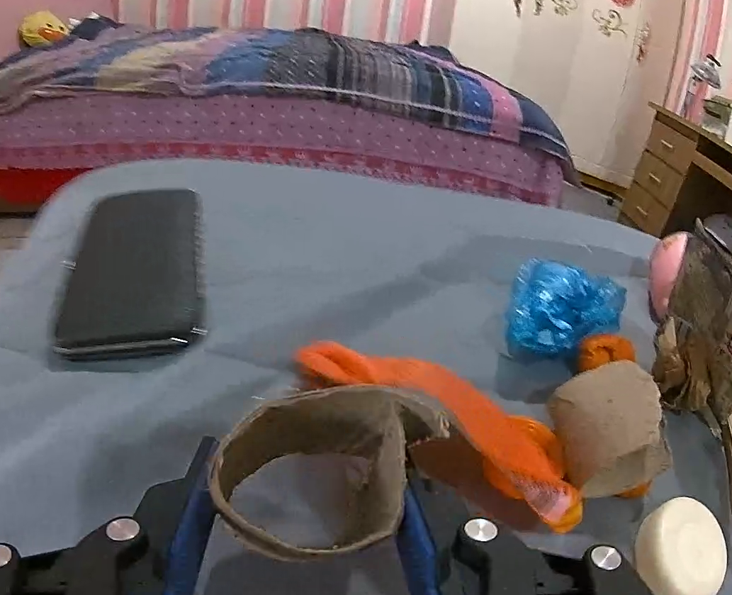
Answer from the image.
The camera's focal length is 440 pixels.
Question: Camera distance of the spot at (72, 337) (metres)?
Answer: 0.175

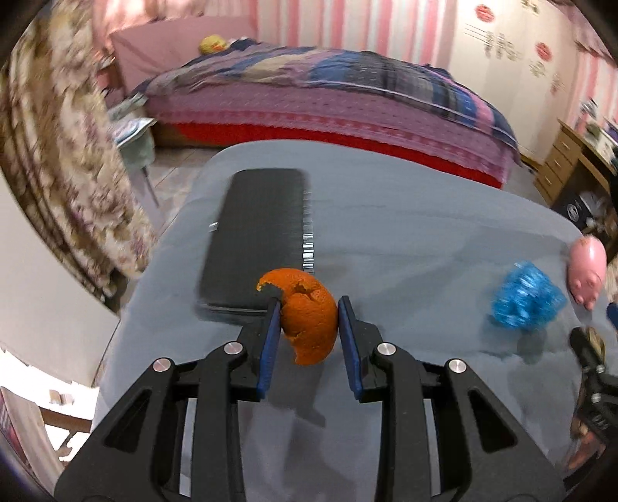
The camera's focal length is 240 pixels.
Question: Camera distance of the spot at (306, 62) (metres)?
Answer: 0.904

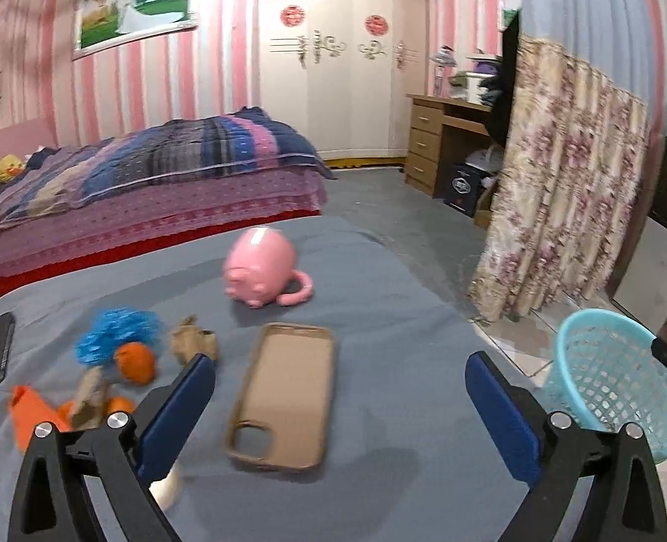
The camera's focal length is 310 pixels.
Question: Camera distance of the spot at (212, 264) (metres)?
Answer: 0.395

